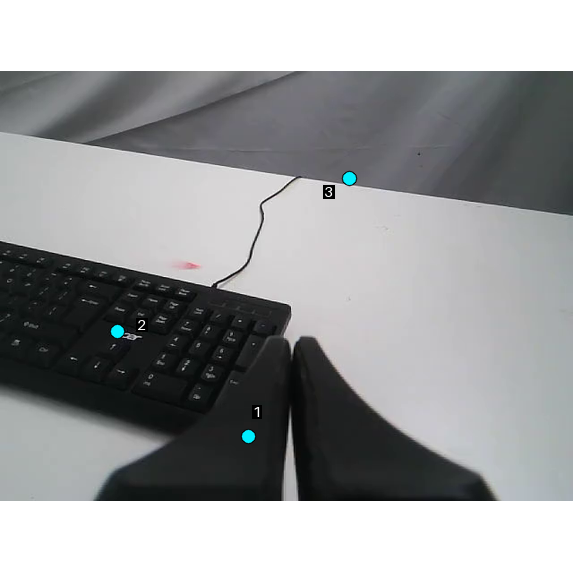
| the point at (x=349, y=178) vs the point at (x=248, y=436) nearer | the point at (x=248, y=436) |
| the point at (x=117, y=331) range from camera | 34.7 centimetres |
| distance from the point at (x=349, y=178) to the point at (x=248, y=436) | 126.6 centimetres |
